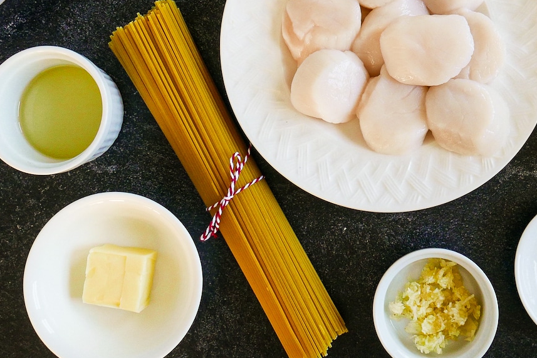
Prompt: What's the minimum gripper opening that fits around the bundle of linguine pasta?
Response: roughly 4.2cm

Prompt: How long does the bundle of linguine pasta measure from end to end?
Response: roughly 25.7cm

Prompt: Distance of the pile of raw scallop seen at (392, 42) relative to the white ceramic plate seen at (344, 144)?
Response: roughly 7.1cm

Prompt: Kindly provide the distance between the white shallow bowl seen at (104, 323) and the bundle of linguine pasta seen at (212, 178).
Response: roughly 12.3cm

